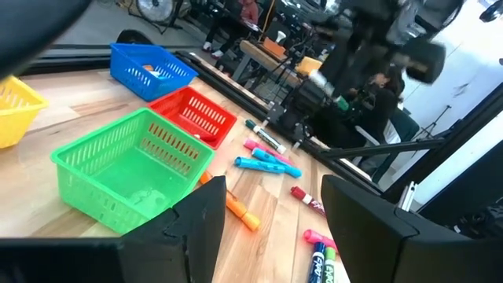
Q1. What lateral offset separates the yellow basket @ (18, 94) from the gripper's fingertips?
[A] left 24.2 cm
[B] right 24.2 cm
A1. [A] left 24.2 cm

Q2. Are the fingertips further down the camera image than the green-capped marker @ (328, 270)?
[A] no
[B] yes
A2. [A] no

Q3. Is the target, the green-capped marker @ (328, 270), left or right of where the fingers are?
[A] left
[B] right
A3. [B] right

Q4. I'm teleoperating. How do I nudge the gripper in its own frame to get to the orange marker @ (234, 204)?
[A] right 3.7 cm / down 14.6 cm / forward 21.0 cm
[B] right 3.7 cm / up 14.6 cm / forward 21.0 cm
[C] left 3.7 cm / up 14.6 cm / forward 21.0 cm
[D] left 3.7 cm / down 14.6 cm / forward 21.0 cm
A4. [D] left 3.7 cm / down 14.6 cm / forward 21.0 cm

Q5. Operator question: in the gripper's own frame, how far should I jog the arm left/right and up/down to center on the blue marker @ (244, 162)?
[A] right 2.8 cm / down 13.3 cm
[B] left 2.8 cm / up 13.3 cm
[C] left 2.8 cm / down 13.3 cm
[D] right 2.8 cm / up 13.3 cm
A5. [C] left 2.8 cm / down 13.3 cm

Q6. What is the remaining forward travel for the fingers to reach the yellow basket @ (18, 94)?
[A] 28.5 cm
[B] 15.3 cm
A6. [B] 15.3 cm

